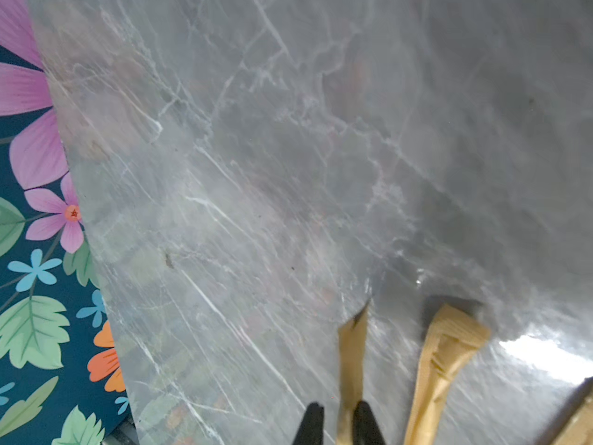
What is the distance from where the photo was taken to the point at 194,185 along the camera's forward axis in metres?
0.143

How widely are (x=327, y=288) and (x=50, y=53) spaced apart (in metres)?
0.170

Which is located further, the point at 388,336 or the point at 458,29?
the point at 388,336

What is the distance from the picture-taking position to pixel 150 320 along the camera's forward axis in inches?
8.23

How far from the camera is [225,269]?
0.489ft

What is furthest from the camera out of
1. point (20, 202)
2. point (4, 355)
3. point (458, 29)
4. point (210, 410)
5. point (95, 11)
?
point (4, 355)

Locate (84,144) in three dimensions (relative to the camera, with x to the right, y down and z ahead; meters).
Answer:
(-0.108, -0.037, 0.184)

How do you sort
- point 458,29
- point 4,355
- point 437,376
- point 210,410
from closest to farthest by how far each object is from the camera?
point 458,29, point 437,376, point 210,410, point 4,355

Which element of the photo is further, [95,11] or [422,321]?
[95,11]

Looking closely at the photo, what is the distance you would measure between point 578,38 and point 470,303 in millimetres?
65

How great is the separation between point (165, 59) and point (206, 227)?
0.063 metres

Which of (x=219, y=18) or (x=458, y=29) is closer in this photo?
(x=458, y=29)

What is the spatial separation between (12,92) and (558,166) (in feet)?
1.010

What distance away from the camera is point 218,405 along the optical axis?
196 mm

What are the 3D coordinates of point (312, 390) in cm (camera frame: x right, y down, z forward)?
(0.8, 7.2, 14.1)

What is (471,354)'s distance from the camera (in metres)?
0.086

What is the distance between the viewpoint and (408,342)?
0.103 metres

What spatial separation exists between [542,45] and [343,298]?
0.088 metres

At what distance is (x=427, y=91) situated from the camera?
0.078m

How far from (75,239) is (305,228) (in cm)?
26.3

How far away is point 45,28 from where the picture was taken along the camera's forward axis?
0.169m

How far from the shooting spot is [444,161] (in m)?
0.080

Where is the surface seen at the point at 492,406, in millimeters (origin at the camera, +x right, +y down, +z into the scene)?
(64, 56, 91)
